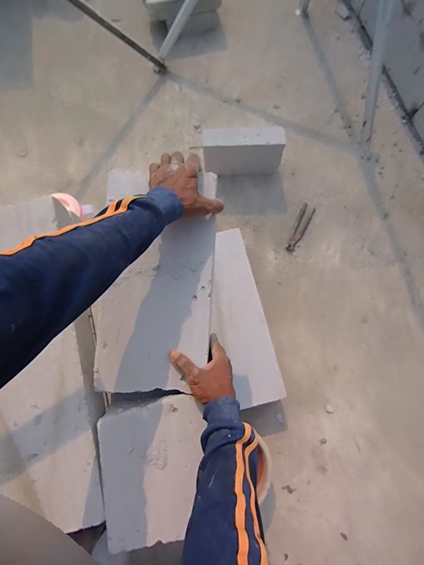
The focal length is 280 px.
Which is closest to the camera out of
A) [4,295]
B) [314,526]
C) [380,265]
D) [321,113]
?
[4,295]

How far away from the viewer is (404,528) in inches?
38.34

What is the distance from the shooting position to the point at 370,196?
1.26 meters

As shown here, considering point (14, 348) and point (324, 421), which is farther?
point (324, 421)

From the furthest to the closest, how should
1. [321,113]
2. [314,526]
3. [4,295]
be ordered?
1. [321,113]
2. [314,526]
3. [4,295]

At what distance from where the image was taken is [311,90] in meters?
1.39

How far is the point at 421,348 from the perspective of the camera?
1118 millimetres

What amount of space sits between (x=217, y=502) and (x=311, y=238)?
3.478ft

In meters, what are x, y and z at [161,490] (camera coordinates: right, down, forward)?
(-0.083, 0.345, 0.469)

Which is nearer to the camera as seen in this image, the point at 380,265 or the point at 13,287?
the point at 13,287

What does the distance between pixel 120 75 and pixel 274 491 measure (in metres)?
1.97

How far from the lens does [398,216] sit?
123.5cm

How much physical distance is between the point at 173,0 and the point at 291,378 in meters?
1.76

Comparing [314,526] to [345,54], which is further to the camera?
[345,54]

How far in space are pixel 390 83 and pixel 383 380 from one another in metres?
1.39

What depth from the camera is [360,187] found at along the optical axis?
4.151ft

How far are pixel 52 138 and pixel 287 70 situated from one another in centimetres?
119.9

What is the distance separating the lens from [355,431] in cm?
105.4

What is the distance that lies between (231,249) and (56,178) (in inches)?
36.66

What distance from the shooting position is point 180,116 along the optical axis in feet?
4.44

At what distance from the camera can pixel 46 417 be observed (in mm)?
496

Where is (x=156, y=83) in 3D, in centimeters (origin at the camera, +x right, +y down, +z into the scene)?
(-27.4, -98.9, 140.7)

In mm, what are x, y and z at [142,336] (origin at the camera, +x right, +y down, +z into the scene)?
(-124, 97, 505)
